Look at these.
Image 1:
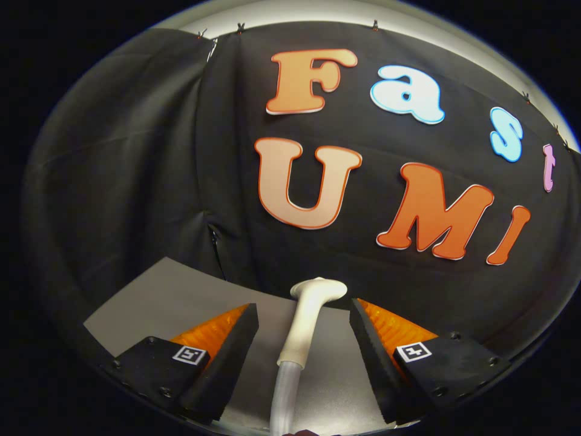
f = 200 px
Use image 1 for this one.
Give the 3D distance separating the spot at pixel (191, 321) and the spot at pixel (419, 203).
65.0 cm.
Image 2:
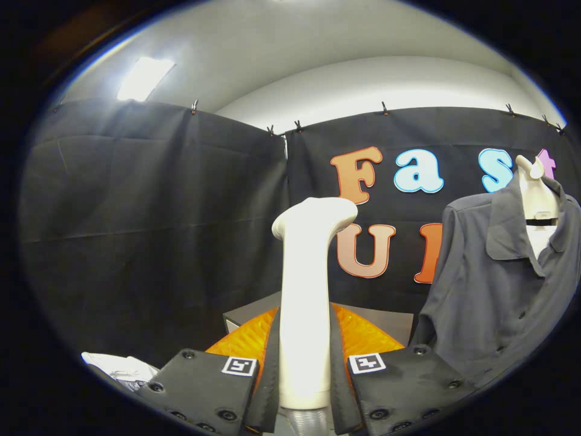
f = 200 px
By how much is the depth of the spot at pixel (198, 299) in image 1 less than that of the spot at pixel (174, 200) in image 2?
36.8 cm.
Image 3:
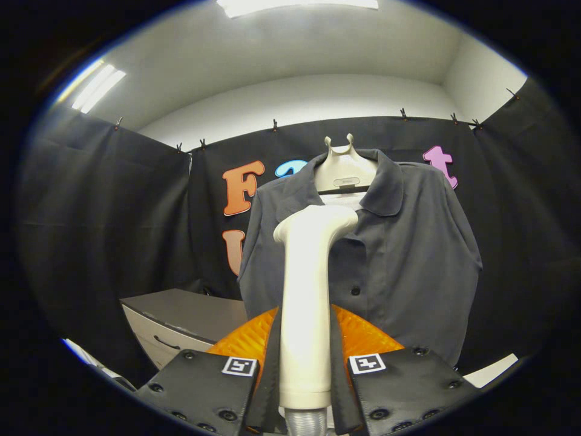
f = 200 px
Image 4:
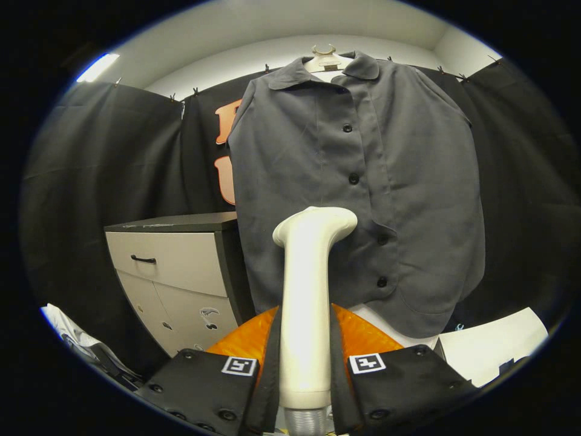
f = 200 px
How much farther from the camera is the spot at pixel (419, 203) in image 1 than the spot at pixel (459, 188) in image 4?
29.5 cm.
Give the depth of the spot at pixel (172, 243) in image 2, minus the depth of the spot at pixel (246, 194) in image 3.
-45.1 cm.
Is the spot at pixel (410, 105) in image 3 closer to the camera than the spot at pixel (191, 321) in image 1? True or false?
False.
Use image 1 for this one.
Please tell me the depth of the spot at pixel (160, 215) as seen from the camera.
60.1 cm.
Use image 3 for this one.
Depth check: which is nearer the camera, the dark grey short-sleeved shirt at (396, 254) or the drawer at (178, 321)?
The dark grey short-sleeved shirt.
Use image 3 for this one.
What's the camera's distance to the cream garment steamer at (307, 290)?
11.3 cm.
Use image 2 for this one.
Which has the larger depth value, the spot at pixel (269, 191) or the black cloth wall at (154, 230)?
The spot at pixel (269, 191).
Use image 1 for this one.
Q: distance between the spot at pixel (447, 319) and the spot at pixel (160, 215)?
130.0 cm.
